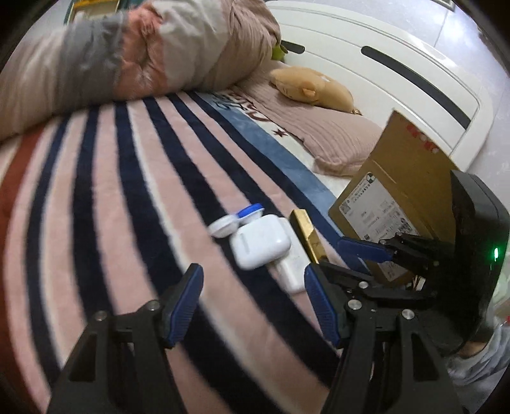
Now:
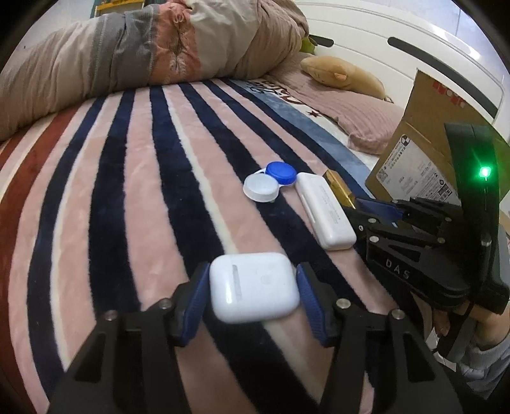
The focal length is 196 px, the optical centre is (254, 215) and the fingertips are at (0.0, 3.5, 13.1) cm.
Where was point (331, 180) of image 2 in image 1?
[300, 226]
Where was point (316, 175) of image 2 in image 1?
[281, 219]
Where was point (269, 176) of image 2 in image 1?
[235, 227]
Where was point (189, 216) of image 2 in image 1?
[162, 272]
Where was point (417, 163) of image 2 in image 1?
[380, 201]
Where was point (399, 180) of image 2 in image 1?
[362, 214]
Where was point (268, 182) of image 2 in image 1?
[234, 234]
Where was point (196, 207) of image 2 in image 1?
[167, 263]
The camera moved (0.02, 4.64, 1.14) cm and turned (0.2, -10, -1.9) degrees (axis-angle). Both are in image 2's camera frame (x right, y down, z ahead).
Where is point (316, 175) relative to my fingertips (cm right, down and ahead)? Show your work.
Match in image 1: (281, 219)
Lens distortion: small
Without the rotation = (281, 219) rotated by (-0.2, 10, 1.9) degrees = (317, 221)
Disparity in y = 221 - 175 = 46 px
Pixels from centre = 221 - 215 = 6 px
Depth = (focal length * move down - pixels from centre * move ahead) / disparity = (196 * 4.64 - 6 * 1.14) / 46 = (909.44 - 6.84) / 46 = 902.6 / 46 = 19.6 cm
Right of the camera: about 6.5 cm
Down from the camera: about -4.2 cm
Offset = (right, down, depth) - fingertips = (6.5, -4.2, 19.6) - (0.0, 3.5, 13.1) = (6.5, -7.7, 6.5) cm
Would the fingertips close on that exact spot? no
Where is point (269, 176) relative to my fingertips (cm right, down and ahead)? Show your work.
Match in image 1: (235, 227)
Lens distortion: small
Without the rotation = (235, 227) rotated by (-0.2, 10, 1.9) degrees = (269, 228)
Disparity in y = 228 - 176 = 52 px
Pixels from centre = 228 - 215 = 13 px
Depth = (focal length * move down - pixels from centre * move ahead) / disparity = (196 * 4.64 - 13 * 1.14) / 52 = (909.44 - 14.82) / 52 = 894.62 / 52 = 17.2 cm
Right of the camera = (x - centre x) * depth / focal length = (269 - 254) * 17.2 / 196 = 1.3 cm
Down from the camera = (y - centre y) * depth / focal length = (176 - 215) * 17.2 / 196 = -3.4 cm
Offset = (right, down, depth) - fingertips = (1.3, -3.4, 17.2) - (0.0, 3.5, 13.1) = (1.3, -6.9, 4.1) cm
Would the fingertips close on that exact spot? no
